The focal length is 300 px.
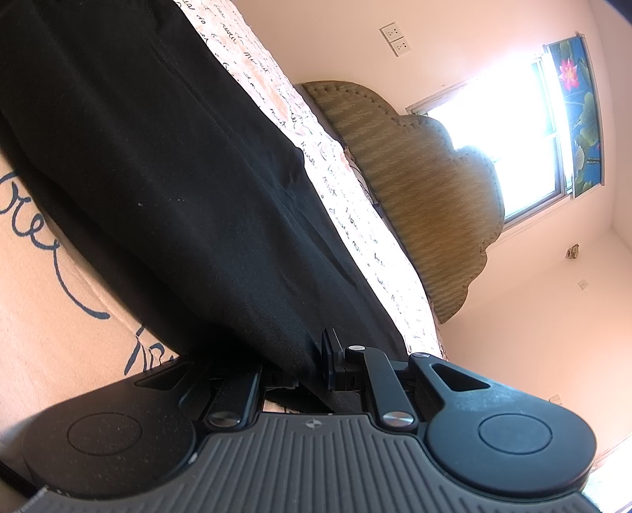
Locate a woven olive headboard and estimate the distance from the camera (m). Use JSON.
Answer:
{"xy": [427, 186], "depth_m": 1.602}

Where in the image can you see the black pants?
(158, 177)

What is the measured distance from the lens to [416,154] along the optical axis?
1.472m

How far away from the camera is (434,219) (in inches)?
69.16

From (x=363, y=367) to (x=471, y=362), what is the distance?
2535mm

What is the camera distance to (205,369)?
0.077 m

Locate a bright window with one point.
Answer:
[514,130]

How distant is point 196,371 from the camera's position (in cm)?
7.5

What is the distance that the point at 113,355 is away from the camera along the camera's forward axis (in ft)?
0.255

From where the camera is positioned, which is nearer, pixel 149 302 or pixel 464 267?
pixel 149 302

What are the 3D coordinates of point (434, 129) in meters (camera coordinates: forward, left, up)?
(1.379, -0.670, 0.699)

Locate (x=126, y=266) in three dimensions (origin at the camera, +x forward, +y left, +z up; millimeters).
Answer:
(87, 64, -3)

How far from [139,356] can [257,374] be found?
0.152 ft

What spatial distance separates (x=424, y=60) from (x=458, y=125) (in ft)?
1.444

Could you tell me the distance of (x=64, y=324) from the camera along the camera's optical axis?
0.214 feet

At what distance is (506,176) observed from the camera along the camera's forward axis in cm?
163.4

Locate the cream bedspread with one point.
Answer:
(40,296)

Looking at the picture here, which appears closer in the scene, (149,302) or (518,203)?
(149,302)

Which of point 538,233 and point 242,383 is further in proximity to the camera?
point 538,233

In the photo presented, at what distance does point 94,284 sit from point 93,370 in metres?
0.030

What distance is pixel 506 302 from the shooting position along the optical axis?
218.6cm
